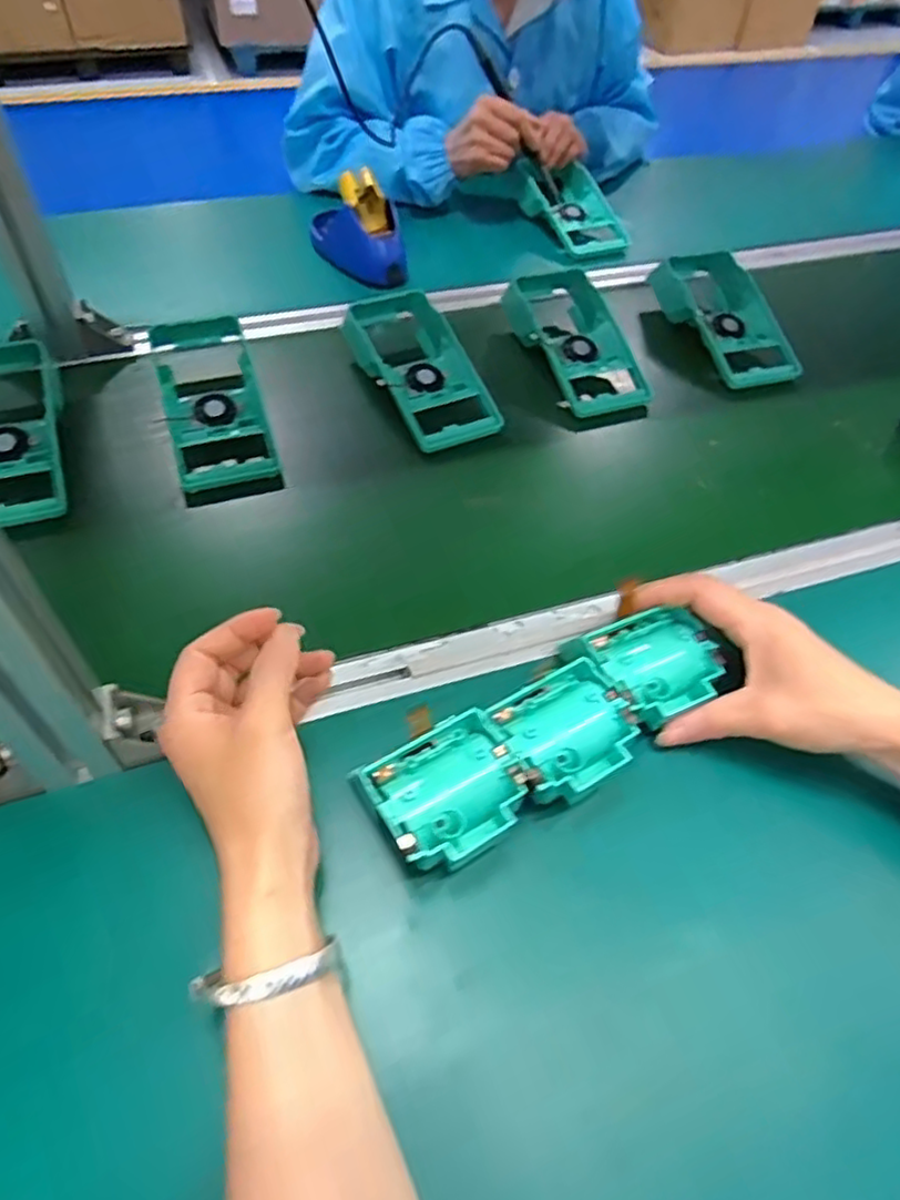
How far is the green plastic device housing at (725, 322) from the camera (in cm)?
74.7
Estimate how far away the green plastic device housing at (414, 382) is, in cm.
65.5
